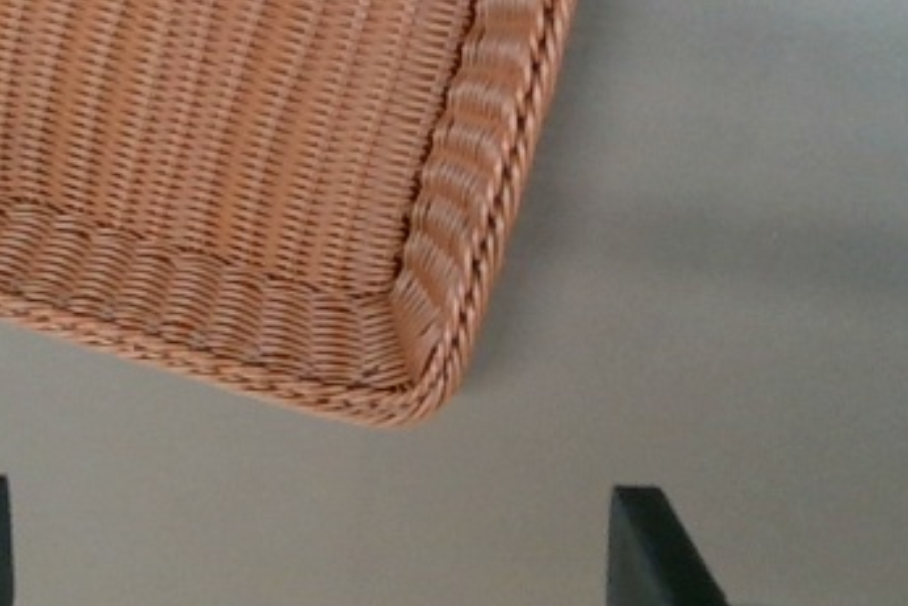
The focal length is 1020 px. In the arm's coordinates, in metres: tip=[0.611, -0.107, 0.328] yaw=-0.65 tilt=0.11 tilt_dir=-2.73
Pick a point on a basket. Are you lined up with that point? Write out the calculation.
Basket: pixel (148, 56)
Going straight down, the gripper lands at: (389, 161)
Gap right in the image ≈ -0.113 m
Gap up in the image ≈ 0.052 m
Image right, in the arm's axes = (cos(yaw), sin(yaw)) = (cos(-0.65), sin(-0.65)) = (0.796, -0.605)
Image up, in the arm's axes = (-sin(yaw), cos(yaw)) = (0.605, 0.796)
Move = gap right · image right + gap up · image up = -0.113 · (0.796, -0.605) + 0.052 · (0.605, 0.796) = (-0.058, 0.110) m
Goal = tip + move = (0.611, -0.107) + (-0.058, 0.110) = (0.553, 0.003) m
Length of the move = √((-0.058)² + 0.110²) = 0.124 m
Lined up (within 0.02 m)? 0.124 ≥ 0.02, so no
